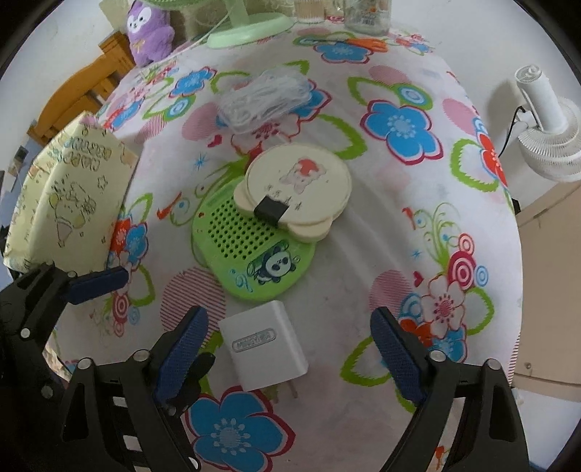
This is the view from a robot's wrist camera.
- the surface at [116, 133] distance from viewpoint: 24.0cm.
- depth reading for the surface at [228, 356]: 13.7cm.
- depth to the surface at [342, 186]: 14.5cm.
